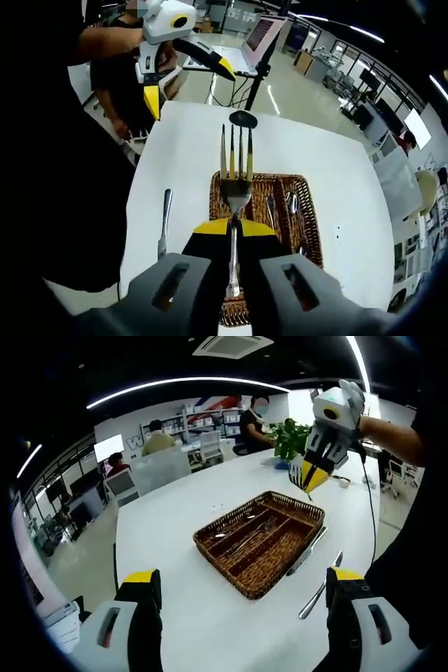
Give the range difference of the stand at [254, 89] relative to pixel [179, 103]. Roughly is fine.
about 18 centimeters
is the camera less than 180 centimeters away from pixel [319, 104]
no
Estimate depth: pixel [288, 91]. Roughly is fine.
about 287 centimeters
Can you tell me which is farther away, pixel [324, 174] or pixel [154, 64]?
pixel [324, 174]
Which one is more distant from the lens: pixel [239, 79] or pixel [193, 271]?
pixel [239, 79]
